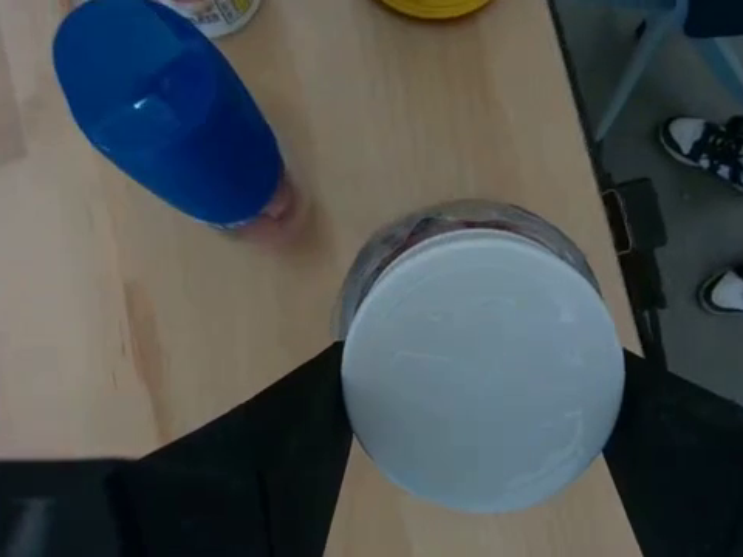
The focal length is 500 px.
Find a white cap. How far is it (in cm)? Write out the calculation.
Position in the image: (485, 369)
Edge pixels: (366, 296), (600, 451)
Span in the image = sqrt((600 - 366)^2 + (451 - 296)^2) = 281 px
Physical span ≈ 4.9 cm
Depth = focal length * physical span / span in the image = 500 * 4.9 / 281 = 8.7 cm
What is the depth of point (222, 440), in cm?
6.4
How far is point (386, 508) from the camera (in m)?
0.206
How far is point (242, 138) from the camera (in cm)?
13.2
